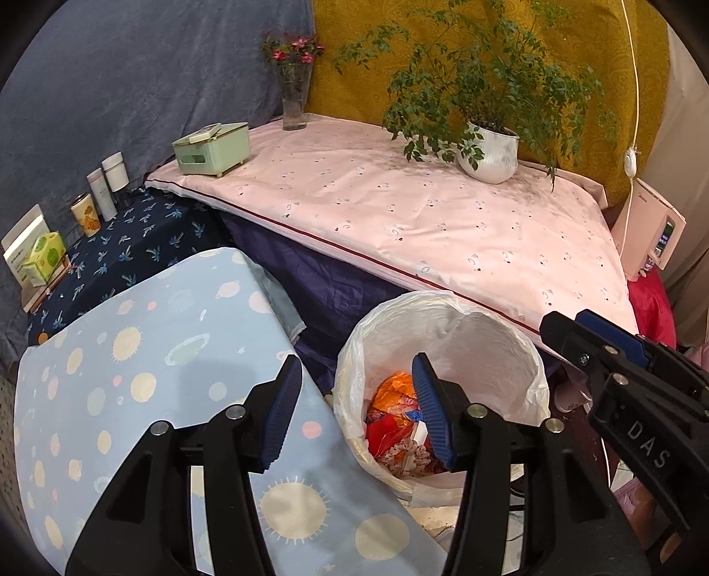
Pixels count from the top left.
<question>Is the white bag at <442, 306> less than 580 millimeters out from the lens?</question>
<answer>Yes.</answer>
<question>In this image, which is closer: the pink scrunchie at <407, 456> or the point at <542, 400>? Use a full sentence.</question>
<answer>Measured from the camera, the closer of the pink scrunchie at <407, 456> and the point at <542, 400> is the point at <542, 400>.</answer>
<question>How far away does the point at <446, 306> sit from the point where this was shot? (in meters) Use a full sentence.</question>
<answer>From the viewpoint of this photo, the point at <446, 306> is 0.341 meters away.</answer>
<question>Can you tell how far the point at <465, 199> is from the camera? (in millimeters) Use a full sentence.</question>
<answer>The distance from the camera to the point at <465, 199> is 508 millimeters.</answer>
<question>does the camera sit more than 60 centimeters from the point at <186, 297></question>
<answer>No.</answer>
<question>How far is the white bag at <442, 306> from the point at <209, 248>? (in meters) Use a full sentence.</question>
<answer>The white bag at <442, 306> and the point at <209, 248> sit about 0.718 meters from each other.</answer>
